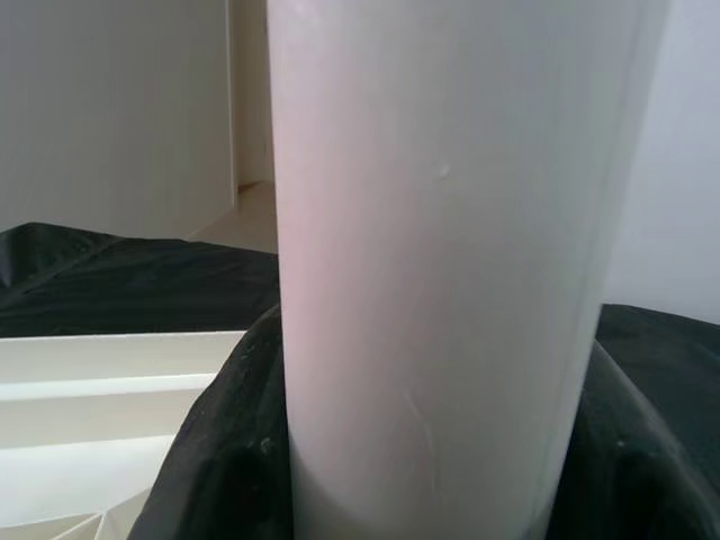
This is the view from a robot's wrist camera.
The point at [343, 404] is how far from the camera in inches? 2.2 inches
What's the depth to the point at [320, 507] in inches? 2.4 inches
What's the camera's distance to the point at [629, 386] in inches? 2.5 inches
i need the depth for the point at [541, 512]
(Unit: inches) 2.4 inches
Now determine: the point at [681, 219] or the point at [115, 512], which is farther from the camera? The point at [681, 219]
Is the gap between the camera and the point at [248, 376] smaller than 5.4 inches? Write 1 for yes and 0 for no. 1
